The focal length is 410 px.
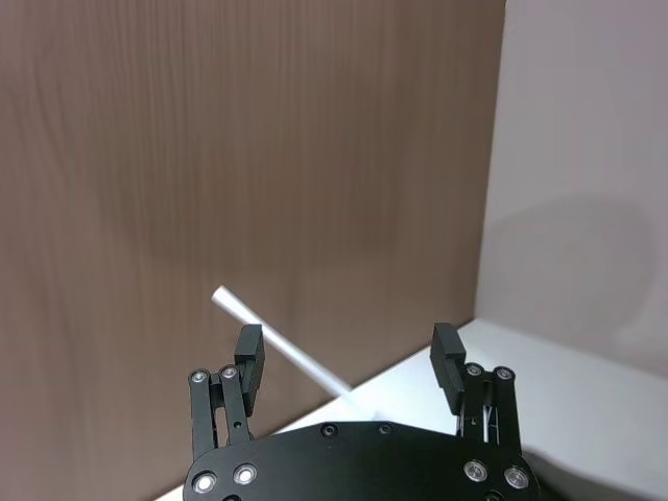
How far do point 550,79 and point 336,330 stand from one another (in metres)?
0.415

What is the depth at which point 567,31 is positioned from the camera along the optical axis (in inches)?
19.45

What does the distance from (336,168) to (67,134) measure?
219 millimetres

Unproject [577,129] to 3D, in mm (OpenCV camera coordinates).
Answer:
(305, -153, 506)

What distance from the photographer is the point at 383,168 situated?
43.2 centimetres

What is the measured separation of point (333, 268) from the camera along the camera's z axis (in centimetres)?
41.2

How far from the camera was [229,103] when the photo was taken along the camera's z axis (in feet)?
0.953

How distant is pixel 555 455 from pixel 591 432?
6.1cm

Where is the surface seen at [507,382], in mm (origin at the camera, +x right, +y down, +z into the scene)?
(64, 47, 149)

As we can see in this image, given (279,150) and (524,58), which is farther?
(524,58)

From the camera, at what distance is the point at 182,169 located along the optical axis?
10.94 inches

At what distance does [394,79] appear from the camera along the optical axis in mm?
412

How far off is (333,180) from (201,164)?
0.439 feet

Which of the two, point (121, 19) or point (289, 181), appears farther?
point (289, 181)

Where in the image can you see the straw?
(278, 339)

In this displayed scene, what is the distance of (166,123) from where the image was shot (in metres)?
0.263

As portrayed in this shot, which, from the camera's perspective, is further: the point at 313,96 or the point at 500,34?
the point at 500,34

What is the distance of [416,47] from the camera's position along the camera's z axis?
0.427 meters
